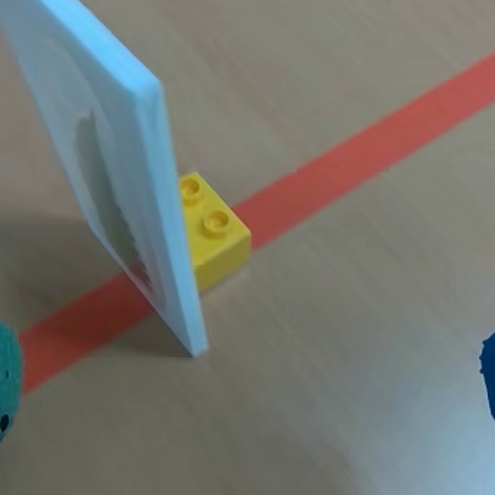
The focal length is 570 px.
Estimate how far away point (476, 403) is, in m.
0.197
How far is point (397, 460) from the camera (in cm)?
18.9
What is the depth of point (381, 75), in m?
0.250
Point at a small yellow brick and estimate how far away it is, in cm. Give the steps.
Pixel: (217, 236)
Opposite edges: (208, 184), (226, 277)
Span in the image = sqrt((226 - 208)^2 + (277 - 184)^2) = 95 px
True span ≈ 3.3 cm
Depth = focal length * true span / span in the image = 570 * 3.3 / 95 = 19.8 cm
